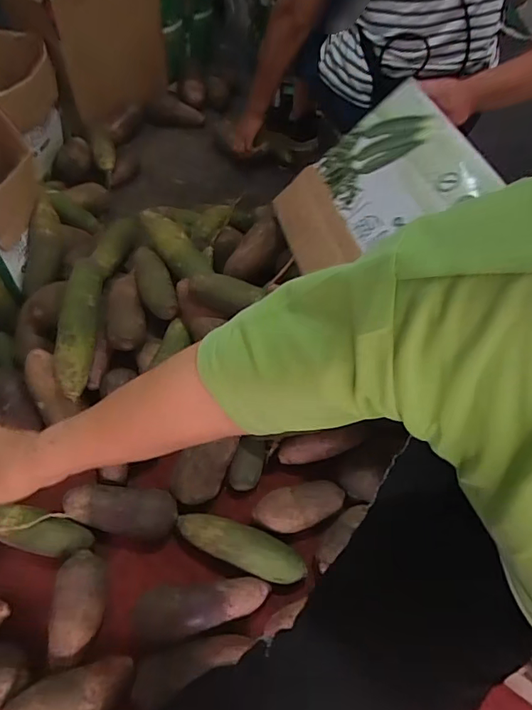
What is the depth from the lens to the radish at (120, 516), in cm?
71.0
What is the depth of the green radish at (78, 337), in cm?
77.1
